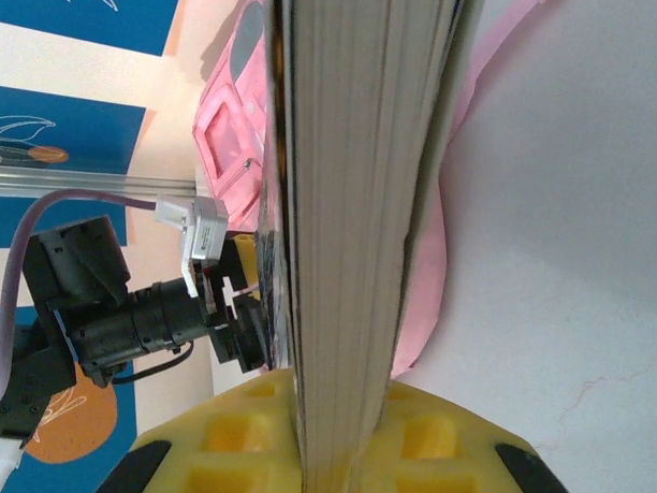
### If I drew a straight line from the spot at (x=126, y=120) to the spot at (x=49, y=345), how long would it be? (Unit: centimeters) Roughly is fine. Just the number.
48

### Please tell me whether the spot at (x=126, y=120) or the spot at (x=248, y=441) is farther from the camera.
spot at (x=126, y=120)

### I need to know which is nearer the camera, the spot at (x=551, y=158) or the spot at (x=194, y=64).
spot at (x=551, y=158)

